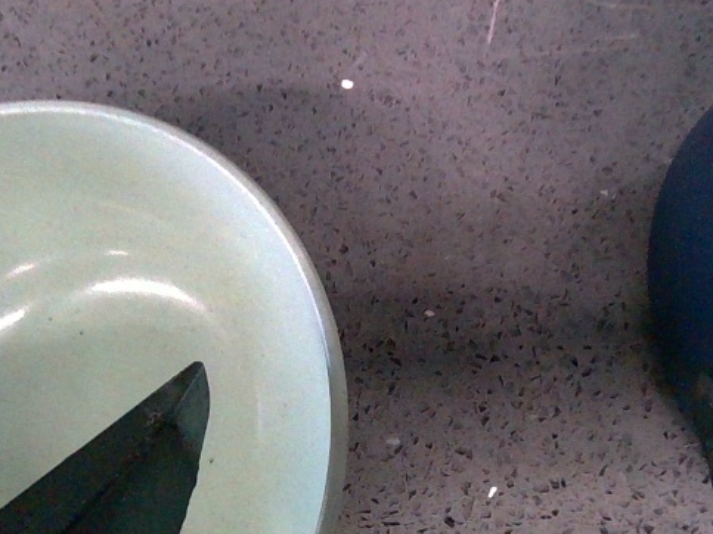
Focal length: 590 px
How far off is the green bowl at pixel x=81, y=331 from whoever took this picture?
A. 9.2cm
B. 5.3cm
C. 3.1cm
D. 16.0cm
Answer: D
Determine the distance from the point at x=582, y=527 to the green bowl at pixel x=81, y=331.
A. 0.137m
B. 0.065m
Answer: A
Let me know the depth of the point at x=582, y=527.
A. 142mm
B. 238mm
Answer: A
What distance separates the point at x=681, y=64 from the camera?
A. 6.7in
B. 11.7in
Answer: A
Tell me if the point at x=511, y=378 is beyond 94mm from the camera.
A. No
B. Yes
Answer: B
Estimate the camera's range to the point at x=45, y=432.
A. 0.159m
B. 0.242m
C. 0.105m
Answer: A
